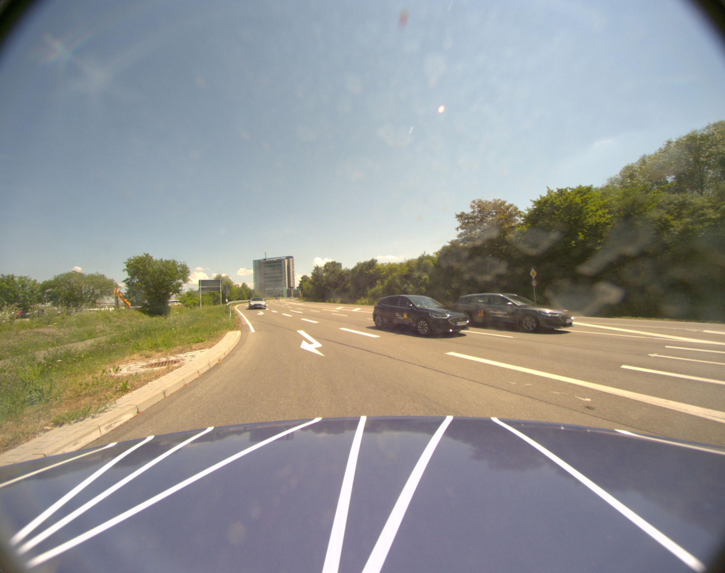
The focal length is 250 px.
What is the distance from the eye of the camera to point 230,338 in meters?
9.11

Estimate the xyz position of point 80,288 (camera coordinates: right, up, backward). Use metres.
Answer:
(-53.92, 0.22, -48.36)

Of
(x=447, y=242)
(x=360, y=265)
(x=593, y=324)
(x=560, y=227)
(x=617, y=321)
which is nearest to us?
(x=593, y=324)

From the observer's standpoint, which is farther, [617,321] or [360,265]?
[360,265]

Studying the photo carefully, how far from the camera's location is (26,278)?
5298cm

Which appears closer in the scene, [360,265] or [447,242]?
[447,242]

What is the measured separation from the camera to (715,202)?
560 inches

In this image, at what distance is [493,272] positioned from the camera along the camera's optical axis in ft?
76.4

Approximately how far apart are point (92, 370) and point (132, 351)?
1825mm

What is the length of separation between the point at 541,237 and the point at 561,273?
3.31 m

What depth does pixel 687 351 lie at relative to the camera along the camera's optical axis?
666 cm

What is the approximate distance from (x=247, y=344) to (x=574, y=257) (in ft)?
72.5

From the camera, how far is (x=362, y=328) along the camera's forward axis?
12.1 m

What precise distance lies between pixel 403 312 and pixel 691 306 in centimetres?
1692

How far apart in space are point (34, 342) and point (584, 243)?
32.8 metres

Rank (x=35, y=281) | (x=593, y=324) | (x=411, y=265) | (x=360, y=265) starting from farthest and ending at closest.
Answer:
(x=35, y=281) → (x=360, y=265) → (x=411, y=265) → (x=593, y=324)

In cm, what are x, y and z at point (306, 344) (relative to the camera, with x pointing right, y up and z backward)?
(-190, -182, -843)

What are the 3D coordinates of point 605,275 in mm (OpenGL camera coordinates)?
(16493, 962, -17402)

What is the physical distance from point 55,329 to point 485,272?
112 feet

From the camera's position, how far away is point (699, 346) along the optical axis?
23.8 feet

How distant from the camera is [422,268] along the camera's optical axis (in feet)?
113

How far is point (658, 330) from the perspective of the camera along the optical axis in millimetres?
10438

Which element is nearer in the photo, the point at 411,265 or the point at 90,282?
the point at 411,265
